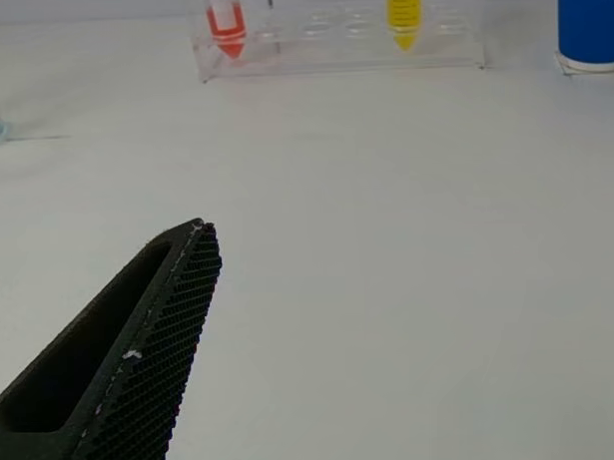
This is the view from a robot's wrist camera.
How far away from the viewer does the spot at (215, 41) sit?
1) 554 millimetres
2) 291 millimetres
1
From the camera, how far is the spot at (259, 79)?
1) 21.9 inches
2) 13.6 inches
1
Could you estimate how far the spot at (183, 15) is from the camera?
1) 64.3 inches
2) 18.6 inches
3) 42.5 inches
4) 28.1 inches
4
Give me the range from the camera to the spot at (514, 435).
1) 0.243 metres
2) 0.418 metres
1
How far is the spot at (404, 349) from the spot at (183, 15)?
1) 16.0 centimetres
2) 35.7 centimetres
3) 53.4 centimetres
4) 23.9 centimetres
3
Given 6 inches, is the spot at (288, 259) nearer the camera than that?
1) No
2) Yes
1
